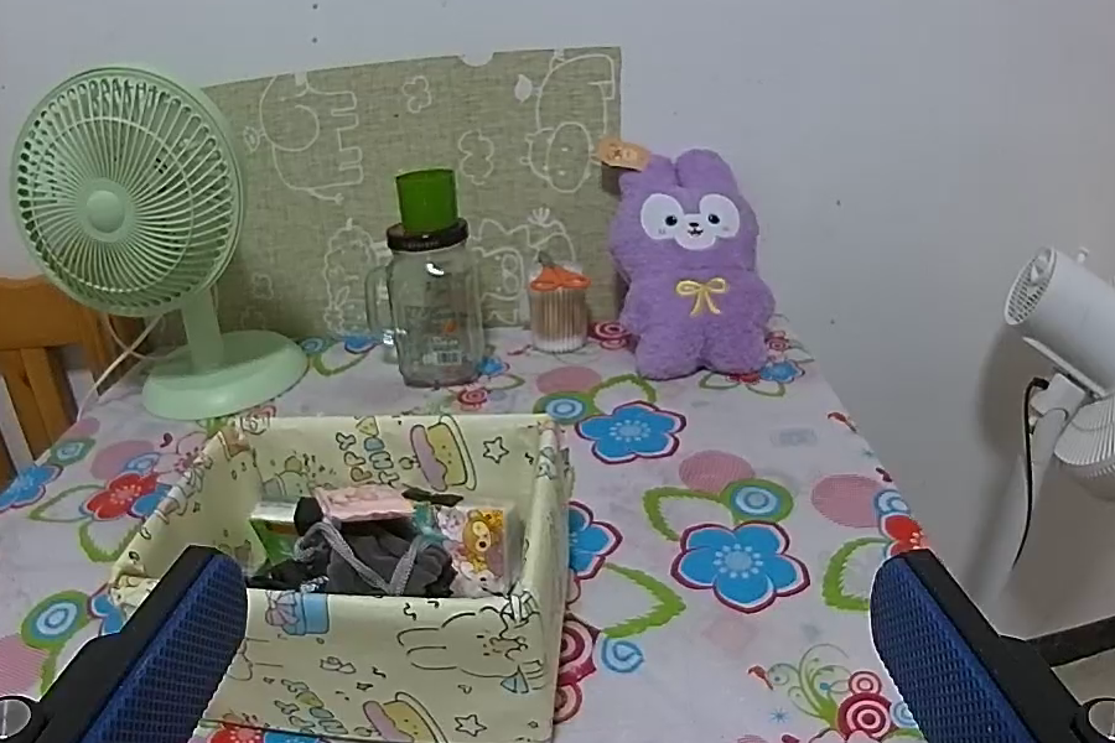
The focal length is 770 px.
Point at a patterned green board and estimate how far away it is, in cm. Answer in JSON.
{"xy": [325, 140], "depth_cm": 73.6}
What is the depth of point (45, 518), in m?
0.488
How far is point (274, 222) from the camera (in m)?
0.768
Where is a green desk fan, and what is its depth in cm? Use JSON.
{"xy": [125, 169], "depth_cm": 51.5}
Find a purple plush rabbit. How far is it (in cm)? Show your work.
Position in the image: (683, 235)
Endpoints: (623, 274), (755, 256)
Size in the image = √((755 - 623)² + (274 - 256)²) = 133 px
True size ≈ 12.1 cm
Distance from the camera = focal length · true size / size in the image = 770 · 12.1 / 133 = 70.1 cm
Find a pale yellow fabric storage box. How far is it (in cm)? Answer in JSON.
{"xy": [435, 671], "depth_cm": 28.7}
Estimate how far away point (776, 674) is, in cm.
34.5
